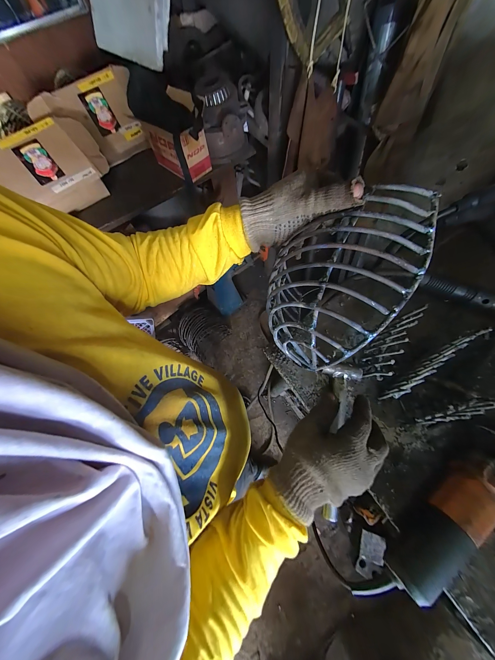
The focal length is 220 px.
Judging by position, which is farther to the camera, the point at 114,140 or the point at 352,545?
the point at 352,545

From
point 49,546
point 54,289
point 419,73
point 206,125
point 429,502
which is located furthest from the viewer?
point 206,125

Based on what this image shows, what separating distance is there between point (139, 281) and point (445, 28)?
0.902 meters

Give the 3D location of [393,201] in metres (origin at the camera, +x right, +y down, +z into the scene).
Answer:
(0.142, -0.125, 0.215)

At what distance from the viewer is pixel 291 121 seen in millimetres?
650

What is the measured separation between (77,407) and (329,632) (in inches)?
57.63

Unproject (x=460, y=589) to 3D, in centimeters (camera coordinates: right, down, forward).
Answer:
(30.3, 36.9, 31.5)

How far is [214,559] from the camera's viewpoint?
9.85 inches

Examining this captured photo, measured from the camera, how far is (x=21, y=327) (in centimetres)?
13.9

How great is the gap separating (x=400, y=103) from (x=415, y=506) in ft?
3.099

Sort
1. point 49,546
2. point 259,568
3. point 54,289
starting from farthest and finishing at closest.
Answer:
point 259,568 → point 54,289 → point 49,546

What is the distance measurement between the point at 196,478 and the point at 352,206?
1.115 feet

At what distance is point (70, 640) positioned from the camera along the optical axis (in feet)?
0.394

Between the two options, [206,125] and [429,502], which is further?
[206,125]

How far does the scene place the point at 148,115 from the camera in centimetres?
67.5

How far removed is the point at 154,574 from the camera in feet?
0.518

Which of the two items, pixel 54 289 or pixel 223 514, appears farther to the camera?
pixel 223 514

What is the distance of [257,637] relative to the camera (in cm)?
94.1

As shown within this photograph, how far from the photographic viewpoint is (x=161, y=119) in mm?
672

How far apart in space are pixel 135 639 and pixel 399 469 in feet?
1.312

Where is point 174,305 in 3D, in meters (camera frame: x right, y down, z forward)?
(-0.451, -0.148, 1.363)

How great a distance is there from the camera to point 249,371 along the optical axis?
1.326 metres

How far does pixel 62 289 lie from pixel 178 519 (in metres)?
0.193
